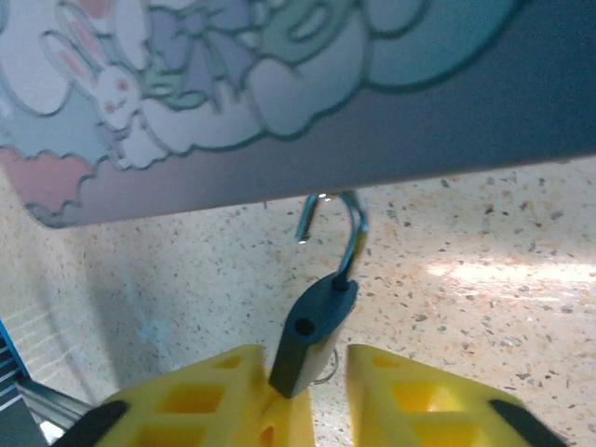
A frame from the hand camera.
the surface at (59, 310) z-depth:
13.0 inches
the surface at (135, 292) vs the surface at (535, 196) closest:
the surface at (535, 196)
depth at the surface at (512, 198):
4.2 inches
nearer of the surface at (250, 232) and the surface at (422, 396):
the surface at (422, 396)
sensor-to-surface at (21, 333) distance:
16.5 inches
